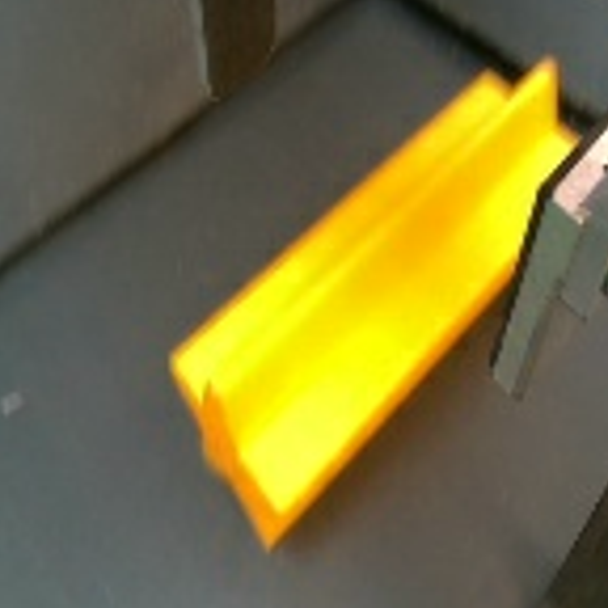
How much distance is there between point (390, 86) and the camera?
31.1 centimetres

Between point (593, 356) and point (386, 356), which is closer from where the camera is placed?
point (386, 356)

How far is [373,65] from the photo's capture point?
1.047 ft

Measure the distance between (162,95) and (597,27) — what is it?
19.0 centimetres

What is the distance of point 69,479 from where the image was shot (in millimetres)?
222

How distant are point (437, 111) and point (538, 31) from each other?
0.053 metres

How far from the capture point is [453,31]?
32.8 centimetres

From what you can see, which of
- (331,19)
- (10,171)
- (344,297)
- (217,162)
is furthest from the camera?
(331,19)

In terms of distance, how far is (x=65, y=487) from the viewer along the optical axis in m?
0.221

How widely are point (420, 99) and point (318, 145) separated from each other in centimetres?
5.2

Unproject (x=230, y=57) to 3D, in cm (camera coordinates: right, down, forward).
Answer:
(-1.7, -4.4, 15.7)

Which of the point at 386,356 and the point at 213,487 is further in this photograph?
the point at 213,487

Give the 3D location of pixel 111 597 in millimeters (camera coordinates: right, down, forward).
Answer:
(-59, 68, 203)

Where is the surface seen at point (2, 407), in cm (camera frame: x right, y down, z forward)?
(-10.7, 2.8, 23.7)

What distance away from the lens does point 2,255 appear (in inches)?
10.26

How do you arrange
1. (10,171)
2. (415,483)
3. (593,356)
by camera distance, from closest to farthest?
(415,483) < (593,356) < (10,171)

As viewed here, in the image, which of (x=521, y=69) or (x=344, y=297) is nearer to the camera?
(x=344, y=297)

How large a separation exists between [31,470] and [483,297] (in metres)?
0.157

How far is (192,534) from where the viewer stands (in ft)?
0.693

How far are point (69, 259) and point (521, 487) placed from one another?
18.4 centimetres

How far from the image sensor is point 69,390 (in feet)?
0.784

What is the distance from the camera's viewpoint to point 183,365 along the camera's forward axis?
0.202 metres

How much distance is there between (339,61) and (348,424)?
6.91 inches
